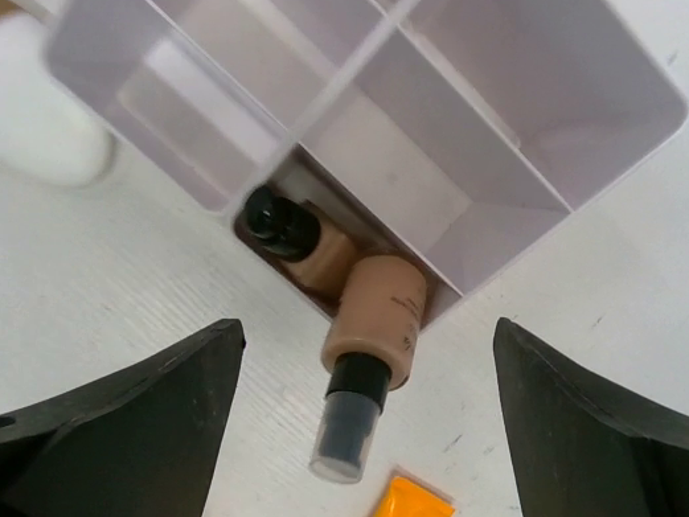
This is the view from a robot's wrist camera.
If the camera swivels sideways, in which direction, left or right, is the pale sponge lost before it is ever centred?
right

Which way should the pale sponge slide to get farther from the centre of the photo, left or right?
left

